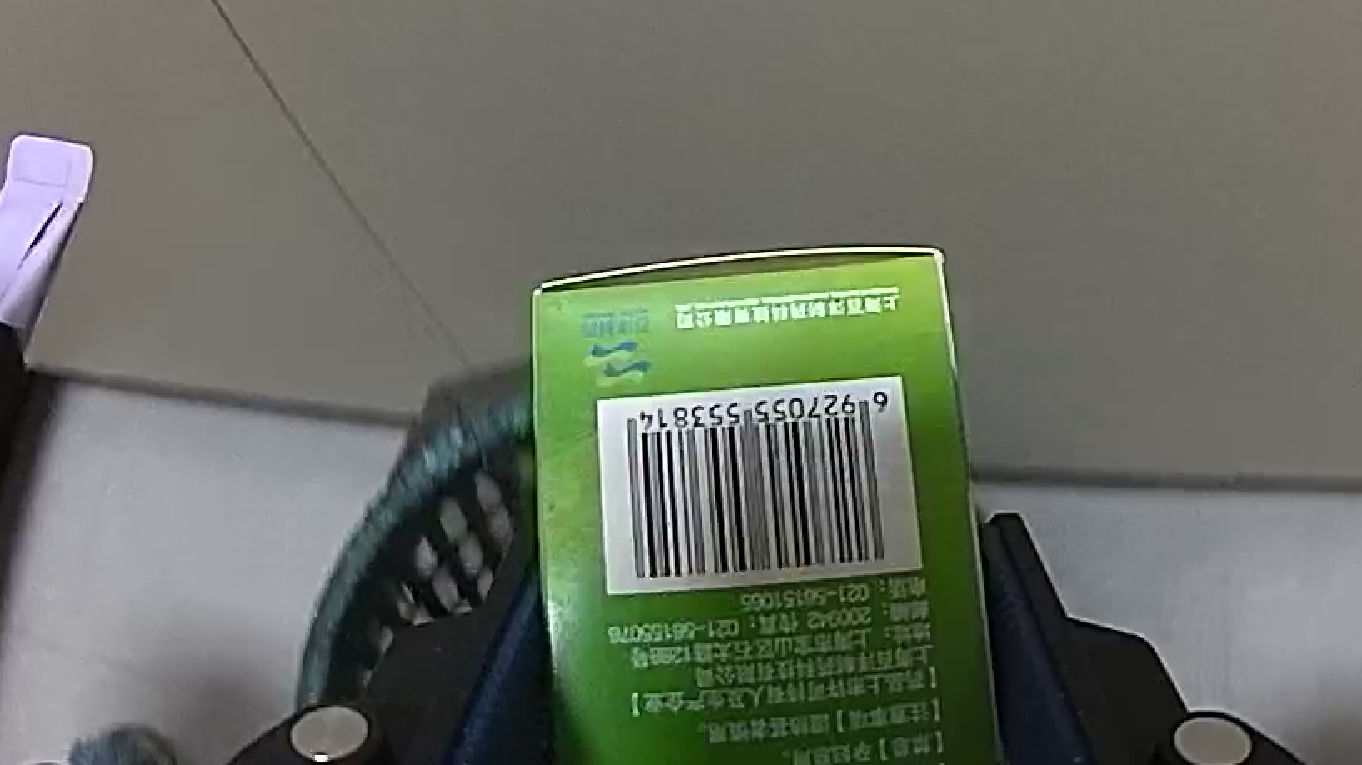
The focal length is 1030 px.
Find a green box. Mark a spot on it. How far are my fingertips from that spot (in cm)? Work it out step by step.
Where the fingertips would meet: at (793, 572), depth ≈ 12.9 cm
Green box: at (752, 464), depth ≈ 10.8 cm
Forward = object depth - fingertip depth = 10.8 - 12.9 = -2.1 cm
Right of the fingertips ≈ -0.5 cm
Down from the fingertips ≈ -1.8 cm
Straight-line distance = √(forward² + right² + down²) = √((-2.1)² + (-0.5)² + (-1.8)²) = 2.8 cm
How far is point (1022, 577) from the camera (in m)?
0.103
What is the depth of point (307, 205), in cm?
34.0
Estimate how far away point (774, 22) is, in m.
0.238
